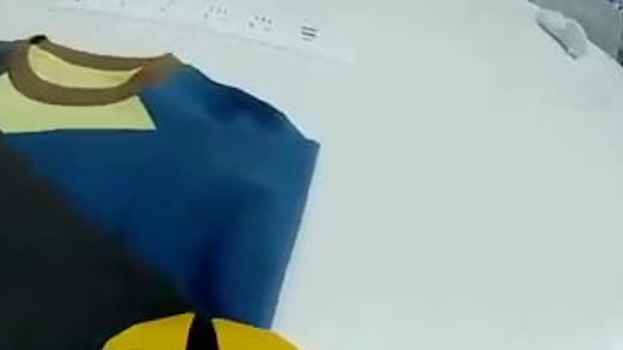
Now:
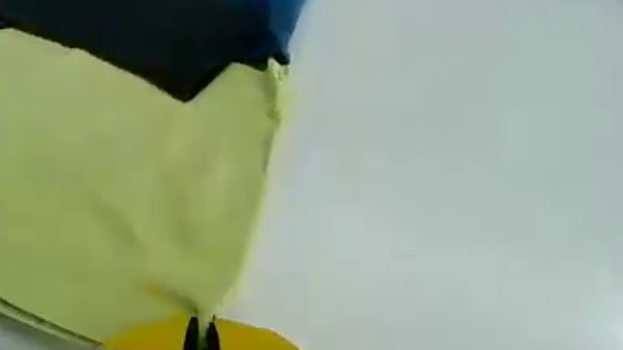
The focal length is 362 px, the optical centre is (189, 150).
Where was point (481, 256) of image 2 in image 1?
out of view
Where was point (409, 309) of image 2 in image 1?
out of view
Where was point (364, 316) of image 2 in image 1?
out of view
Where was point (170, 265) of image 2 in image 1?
out of view
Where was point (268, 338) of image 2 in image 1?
on the gripper
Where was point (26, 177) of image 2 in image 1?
out of view
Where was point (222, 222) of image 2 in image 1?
out of view
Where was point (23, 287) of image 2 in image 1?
out of view
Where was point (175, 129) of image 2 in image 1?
out of view
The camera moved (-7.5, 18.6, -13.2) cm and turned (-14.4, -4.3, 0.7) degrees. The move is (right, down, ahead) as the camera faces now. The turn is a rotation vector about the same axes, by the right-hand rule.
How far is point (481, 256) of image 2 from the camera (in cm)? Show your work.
Match in image 1: out of view, so can't triangulate
Depth ≈ 16.6 cm
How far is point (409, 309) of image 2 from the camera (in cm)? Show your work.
Match in image 1: out of view, so can't triangulate
Depth ≈ 16.0 cm
